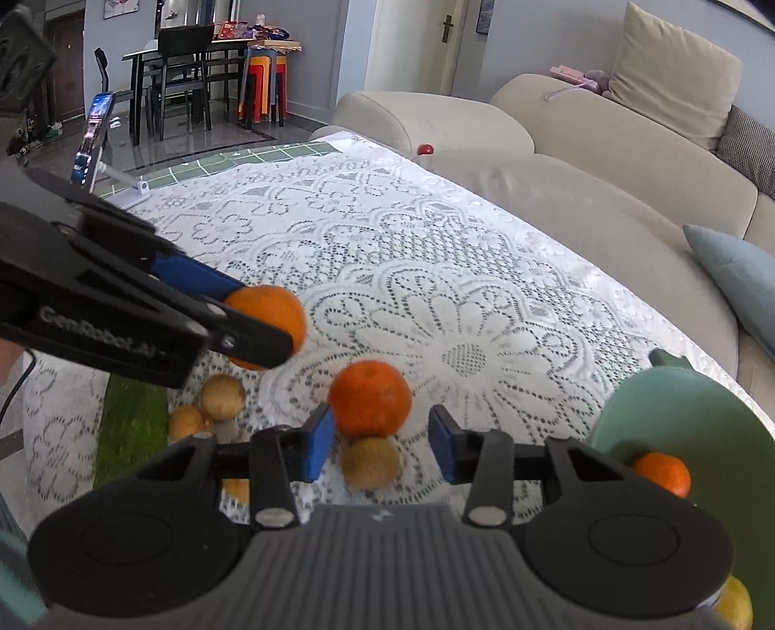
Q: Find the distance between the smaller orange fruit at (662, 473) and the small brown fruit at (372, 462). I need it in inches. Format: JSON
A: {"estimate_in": 6.3}
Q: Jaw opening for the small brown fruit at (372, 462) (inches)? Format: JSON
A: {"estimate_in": 1.1}
